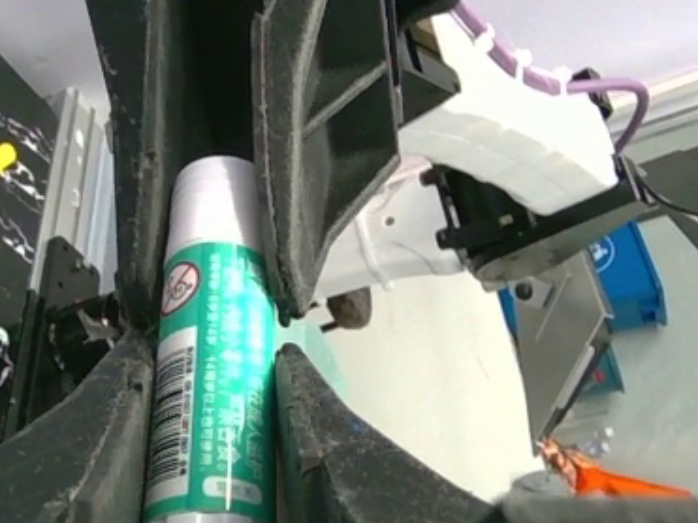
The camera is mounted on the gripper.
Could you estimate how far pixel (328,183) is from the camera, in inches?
Roughly 7.2in from the viewpoint.
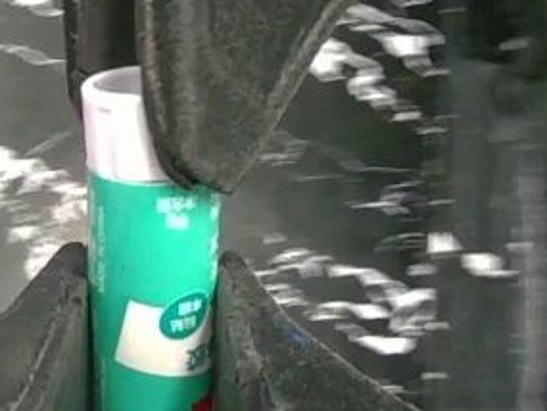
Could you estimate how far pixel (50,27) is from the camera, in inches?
Roughly 15.7in from the viewpoint.
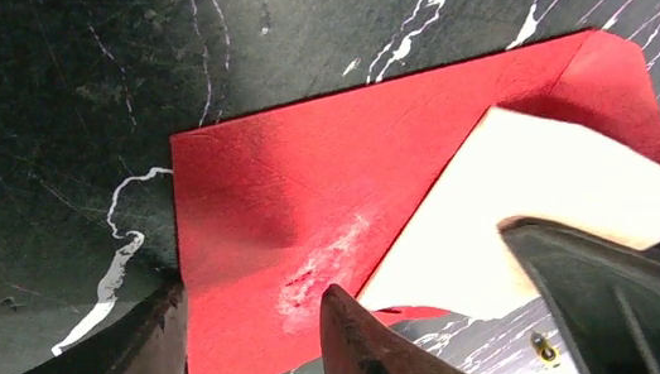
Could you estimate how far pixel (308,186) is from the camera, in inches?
Roughly 5.4in from the viewpoint.
